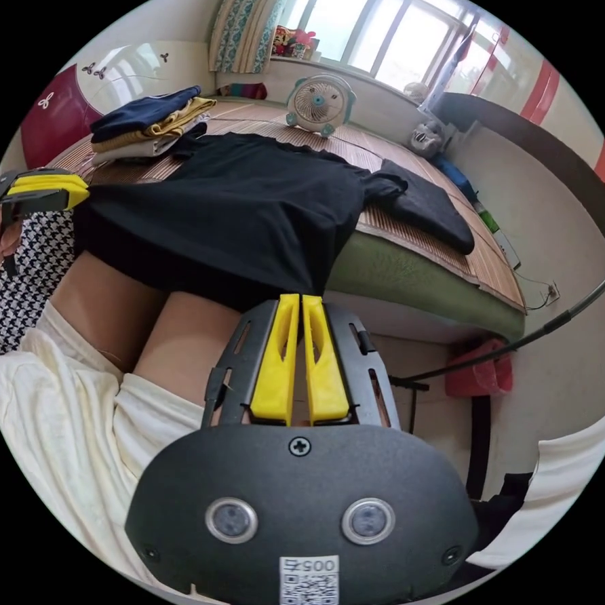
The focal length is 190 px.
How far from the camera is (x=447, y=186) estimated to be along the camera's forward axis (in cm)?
96.0

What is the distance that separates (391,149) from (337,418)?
5.320ft

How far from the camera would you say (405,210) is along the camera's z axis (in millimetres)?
437

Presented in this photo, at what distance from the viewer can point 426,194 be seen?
56.1 cm

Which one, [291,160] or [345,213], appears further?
[291,160]

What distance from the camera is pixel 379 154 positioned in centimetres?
80.8

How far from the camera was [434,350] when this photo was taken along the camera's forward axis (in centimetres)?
98.6

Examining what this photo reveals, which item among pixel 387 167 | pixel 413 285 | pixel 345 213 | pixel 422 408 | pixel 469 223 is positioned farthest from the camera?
pixel 422 408

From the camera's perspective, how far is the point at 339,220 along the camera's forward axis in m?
0.356

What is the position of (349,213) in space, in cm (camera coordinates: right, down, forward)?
(10.3, -19.4, 38.1)

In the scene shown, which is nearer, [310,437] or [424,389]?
[310,437]

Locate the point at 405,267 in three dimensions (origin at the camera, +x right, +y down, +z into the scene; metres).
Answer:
(0.264, -0.090, 0.437)

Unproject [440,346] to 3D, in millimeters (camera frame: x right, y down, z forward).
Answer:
(891, 283, 1011)

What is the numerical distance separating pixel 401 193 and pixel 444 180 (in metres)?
1.162

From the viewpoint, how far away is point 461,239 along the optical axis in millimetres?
462

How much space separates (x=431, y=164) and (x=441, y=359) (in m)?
1.714

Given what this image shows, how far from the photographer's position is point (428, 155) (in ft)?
4.066

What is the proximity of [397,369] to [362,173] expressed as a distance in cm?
91.0

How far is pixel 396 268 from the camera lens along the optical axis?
438 mm

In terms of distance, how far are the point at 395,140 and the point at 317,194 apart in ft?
6.153

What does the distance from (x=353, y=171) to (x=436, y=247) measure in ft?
1.201

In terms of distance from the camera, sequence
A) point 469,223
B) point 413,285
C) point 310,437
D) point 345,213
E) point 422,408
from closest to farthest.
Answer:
point 310,437
point 345,213
point 413,285
point 469,223
point 422,408

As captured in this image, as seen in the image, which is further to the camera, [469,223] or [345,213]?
[469,223]
